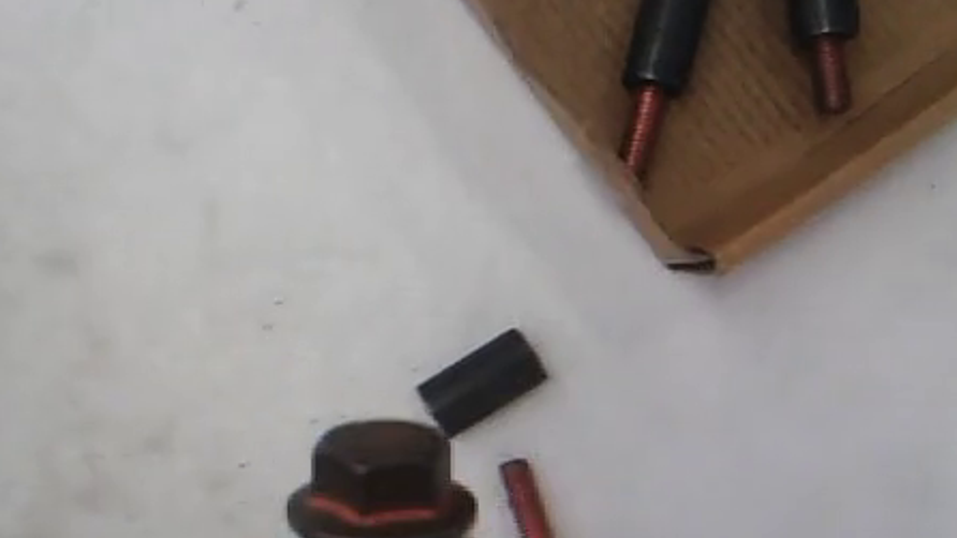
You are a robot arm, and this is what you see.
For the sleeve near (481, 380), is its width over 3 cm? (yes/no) No.
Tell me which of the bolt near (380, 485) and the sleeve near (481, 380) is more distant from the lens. The sleeve.
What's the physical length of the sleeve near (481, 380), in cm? 3.4 cm.
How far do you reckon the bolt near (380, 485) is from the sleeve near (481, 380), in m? 0.183 m.
